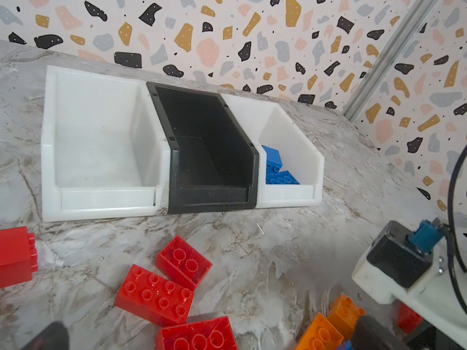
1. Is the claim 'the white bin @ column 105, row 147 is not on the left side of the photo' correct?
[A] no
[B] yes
[A]
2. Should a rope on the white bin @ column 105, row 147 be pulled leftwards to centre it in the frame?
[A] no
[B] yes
[A]
